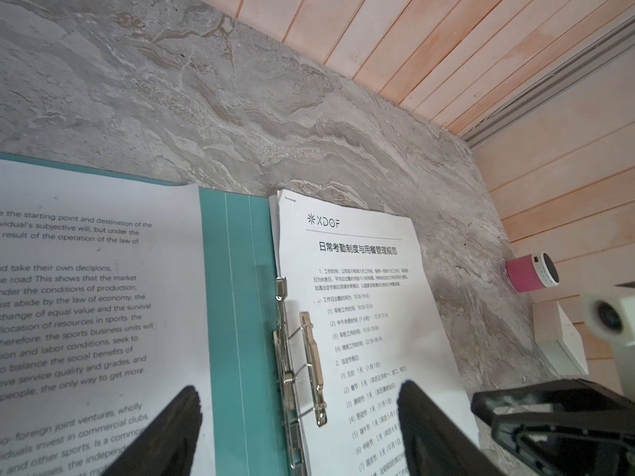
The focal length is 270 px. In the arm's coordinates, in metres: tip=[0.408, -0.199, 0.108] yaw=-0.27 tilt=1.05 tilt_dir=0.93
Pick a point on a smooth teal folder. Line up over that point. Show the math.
Smooth teal folder: at (239, 248)
Going straight down, the gripper lands at: (214, 397)
Gap right in the picture ≈ 0.005 m
Gap up in the picture ≈ 0.096 m
Picture right, in the arm's axes = (cos(yaw), sin(yaw)) = (cos(-0.27), sin(-0.27)) = (0.964, -0.267)
Picture up, in the arm's axes = (-sin(yaw), cos(yaw)) = (0.267, 0.964)
Move = gap right × picture right + gap up × picture up = 0.005 × (0.964, -0.267) + 0.096 × (0.267, 0.964) = (0.030, 0.091) m
Goal = tip + move = (0.408, -0.199) + (0.030, 0.091) = (0.438, -0.108) m
Length of the move = √(0.030² + 0.091²) = 0.096 m
Lined up already (within 0.02 m)? 0.096 ≥ 0.02, so no
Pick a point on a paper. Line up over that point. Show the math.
Paper: at (66, 328)
Going straight down, the gripper lands at: (214, 397)
Gap right in the picture ≈ -0.081 m
Gap up in the picture ≈ 0.030 m
Picture right, in the arm's axes = (cos(yaw), sin(yaw)) = (cos(-0.27), sin(-0.27)) = (0.964, -0.267)
Picture up, in the arm's axes = (-sin(yaw), cos(yaw)) = (0.267, 0.964)
Move = gap right × picture right + gap up × picture up = -0.081 × (0.964, -0.267) + 0.030 × (0.267, 0.964) = (-0.070, 0.051) m
Goal = tip + move = (0.408, -0.199) + (-0.070, 0.051) = (0.338, -0.148) m
Length of the move = √((-0.070)² + 0.051²) = 0.087 m
Lined up already (within 0.02 m)? 0.087 ≥ 0.02, so no
